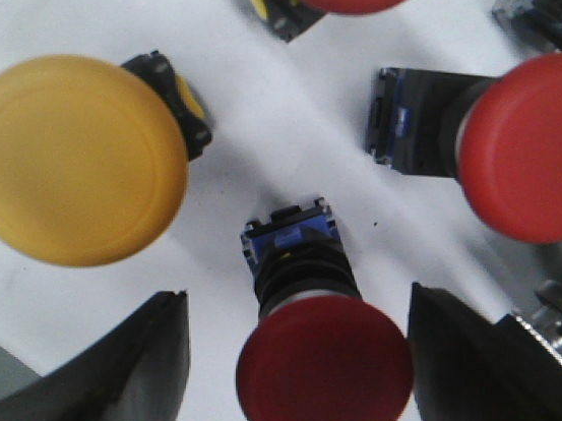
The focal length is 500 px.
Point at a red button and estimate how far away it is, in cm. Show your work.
Position in the image: (324, 373)
Opposite edges: (237, 375), (412, 375)
Span in pixels = 412 - 237 = 175 px
Real span: about 3.8 cm
Depth = focal length * real span / span in pixels = 500 * 3.8 / 175 = 10.9 cm
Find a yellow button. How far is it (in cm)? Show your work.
Position in the image: (80, 170)
Opposite edges: (79, 57), (79, 265)
Span in pixels = 265 - 57 = 208 px
Real span: about 3.7 cm
Depth = focal length * real span / span in pixels = 500 * 3.7 / 208 = 8.9 cm
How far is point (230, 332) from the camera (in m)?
0.18
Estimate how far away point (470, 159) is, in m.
0.10
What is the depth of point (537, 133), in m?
0.10
